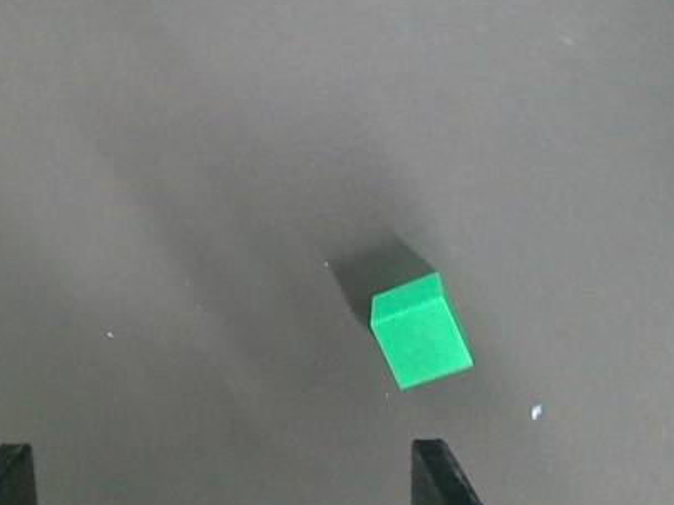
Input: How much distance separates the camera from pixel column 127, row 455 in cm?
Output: It's about 36.0 centimeters away.
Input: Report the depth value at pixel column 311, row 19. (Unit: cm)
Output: 28.8 centimeters, roughly.
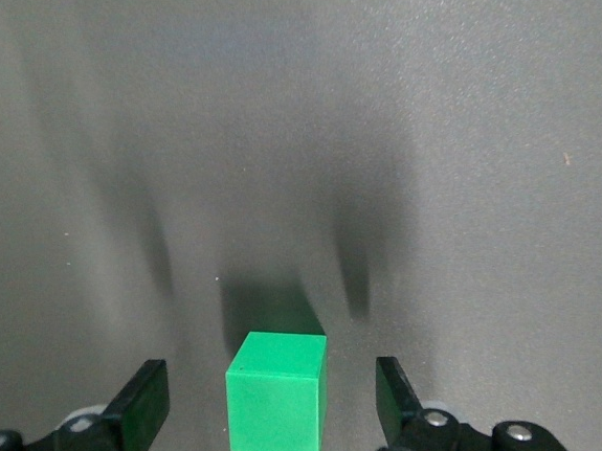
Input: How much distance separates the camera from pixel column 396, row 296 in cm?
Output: It's about 16.5 centimeters away.
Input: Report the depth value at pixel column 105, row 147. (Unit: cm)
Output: 16.8 centimeters, roughly.
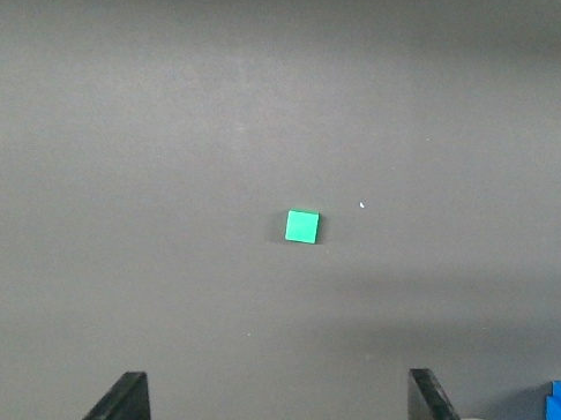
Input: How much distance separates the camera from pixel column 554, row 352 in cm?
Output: It's about 55.3 centimeters away.
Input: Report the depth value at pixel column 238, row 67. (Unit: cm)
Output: 56.0 centimeters, roughly.
